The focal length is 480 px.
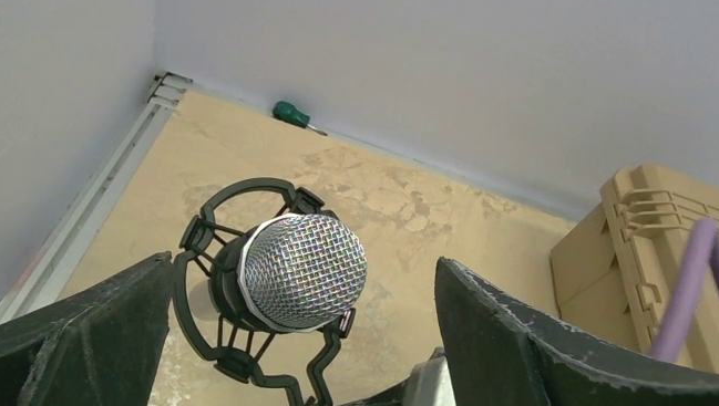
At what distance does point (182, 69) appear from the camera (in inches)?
29.19

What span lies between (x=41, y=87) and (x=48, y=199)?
0.469ft

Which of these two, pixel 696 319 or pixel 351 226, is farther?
pixel 351 226

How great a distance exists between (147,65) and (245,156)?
21.7 cm

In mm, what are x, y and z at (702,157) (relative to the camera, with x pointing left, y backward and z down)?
(-517, -741, -69)

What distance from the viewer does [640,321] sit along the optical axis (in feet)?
1.68

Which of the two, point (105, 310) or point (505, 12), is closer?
point (105, 310)

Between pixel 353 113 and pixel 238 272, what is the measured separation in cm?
59.7

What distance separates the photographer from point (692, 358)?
1.517ft

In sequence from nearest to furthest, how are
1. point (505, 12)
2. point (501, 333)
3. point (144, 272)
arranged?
point (501, 333), point (144, 272), point (505, 12)

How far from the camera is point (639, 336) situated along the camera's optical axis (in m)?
0.51

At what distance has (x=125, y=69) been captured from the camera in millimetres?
627

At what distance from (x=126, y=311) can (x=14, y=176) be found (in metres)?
0.45

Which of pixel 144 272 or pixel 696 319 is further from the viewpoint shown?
pixel 696 319

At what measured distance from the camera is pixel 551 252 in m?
0.76

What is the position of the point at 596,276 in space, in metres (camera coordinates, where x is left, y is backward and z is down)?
(-0.302, -0.629, 0.093)

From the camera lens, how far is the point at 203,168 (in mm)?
641

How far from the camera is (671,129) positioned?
2.333ft

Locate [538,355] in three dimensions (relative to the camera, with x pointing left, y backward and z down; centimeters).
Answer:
(-3.0, -8.1, 2.5)

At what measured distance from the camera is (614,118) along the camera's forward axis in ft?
2.32

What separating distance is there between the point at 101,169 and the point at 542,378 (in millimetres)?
654

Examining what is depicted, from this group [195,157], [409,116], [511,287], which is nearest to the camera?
[195,157]

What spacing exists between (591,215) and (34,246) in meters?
0.70
